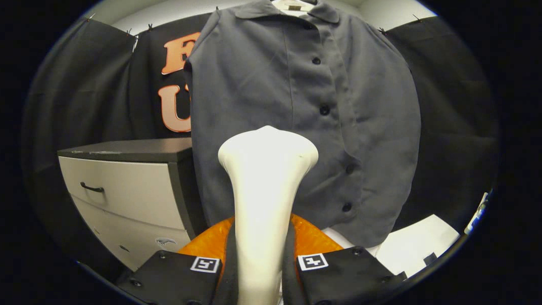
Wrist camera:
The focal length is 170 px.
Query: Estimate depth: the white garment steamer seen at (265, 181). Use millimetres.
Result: 124 mm
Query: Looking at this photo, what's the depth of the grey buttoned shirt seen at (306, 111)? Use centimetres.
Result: 24 cm
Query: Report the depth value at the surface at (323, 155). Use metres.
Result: 0.24 m
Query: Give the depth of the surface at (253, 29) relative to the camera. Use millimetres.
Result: 225 mm
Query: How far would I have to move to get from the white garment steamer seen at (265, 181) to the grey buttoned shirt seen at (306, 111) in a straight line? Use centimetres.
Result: 17 cm
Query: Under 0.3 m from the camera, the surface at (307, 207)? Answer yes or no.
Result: Yes
